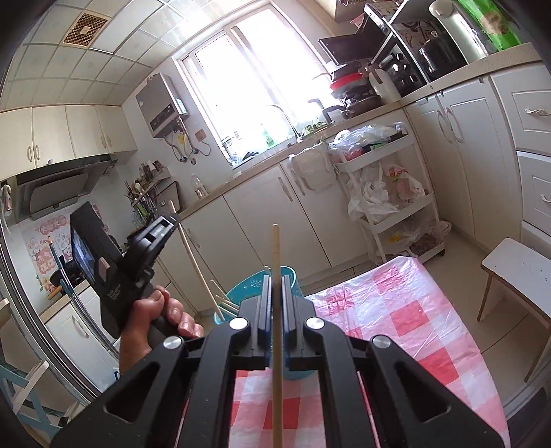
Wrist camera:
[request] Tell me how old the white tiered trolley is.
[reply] I can't tell the trolley's age from a photo.
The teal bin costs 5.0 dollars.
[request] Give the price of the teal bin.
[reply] 5.0 dollars
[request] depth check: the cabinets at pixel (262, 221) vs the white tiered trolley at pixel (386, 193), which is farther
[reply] the cabinets
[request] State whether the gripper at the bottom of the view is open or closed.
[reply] Closed, around a wooden stick
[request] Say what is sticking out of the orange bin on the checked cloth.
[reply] The bin is teal, not orange
